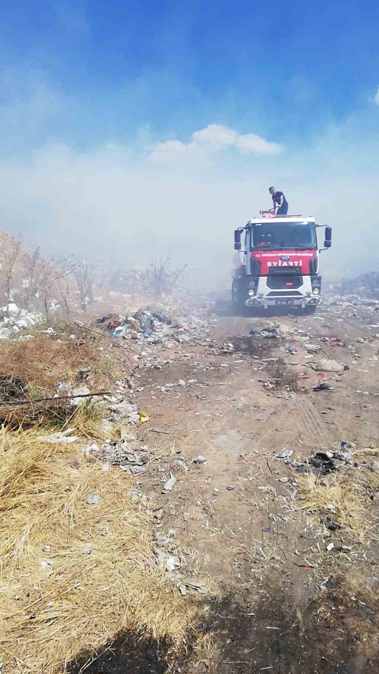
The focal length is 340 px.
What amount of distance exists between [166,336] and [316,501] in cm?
628

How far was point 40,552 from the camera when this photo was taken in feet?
7.89

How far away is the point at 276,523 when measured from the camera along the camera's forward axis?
2742 mm

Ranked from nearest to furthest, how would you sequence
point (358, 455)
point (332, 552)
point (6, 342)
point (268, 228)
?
1. point (332, 552)
2. point (358, 455)
3. point (6, 342)
4. point (268, 228)

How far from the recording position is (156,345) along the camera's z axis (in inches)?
318

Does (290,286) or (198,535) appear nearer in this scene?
(198,535)

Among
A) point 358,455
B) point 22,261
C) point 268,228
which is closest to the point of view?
point 358,455

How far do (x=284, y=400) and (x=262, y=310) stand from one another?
707 centimetres

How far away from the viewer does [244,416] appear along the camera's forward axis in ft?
14.9

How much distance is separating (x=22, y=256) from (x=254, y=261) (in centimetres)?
901

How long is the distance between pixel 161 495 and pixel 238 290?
966cm

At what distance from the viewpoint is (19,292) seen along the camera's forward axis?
11523 mm

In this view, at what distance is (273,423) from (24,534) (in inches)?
115

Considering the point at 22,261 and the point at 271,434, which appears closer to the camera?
the point at 271,434

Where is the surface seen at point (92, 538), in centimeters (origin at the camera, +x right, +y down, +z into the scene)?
(-73, 152, 255)

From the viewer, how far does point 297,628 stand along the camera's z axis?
6.51ft

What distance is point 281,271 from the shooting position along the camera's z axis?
10.3m

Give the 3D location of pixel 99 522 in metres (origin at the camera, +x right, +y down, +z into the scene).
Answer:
(-0.72, 1.48, 2.70)

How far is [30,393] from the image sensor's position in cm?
402

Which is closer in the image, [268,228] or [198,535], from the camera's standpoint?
[198,535]

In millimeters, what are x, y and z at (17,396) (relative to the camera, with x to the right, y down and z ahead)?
(-2054, 710, 4039)

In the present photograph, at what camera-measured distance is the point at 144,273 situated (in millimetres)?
18656

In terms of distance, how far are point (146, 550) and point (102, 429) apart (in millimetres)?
1721
